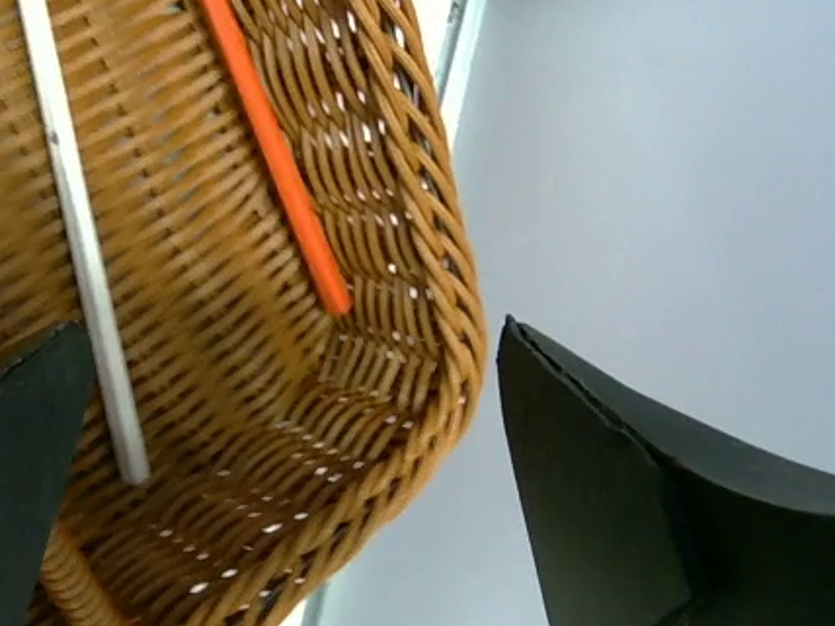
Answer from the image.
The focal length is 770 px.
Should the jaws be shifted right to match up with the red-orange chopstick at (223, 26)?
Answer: No
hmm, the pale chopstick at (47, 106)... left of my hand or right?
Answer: Left
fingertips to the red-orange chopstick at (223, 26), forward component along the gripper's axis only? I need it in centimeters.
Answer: Roughly 9.7 centimeters
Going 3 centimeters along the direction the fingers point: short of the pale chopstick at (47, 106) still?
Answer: Yes
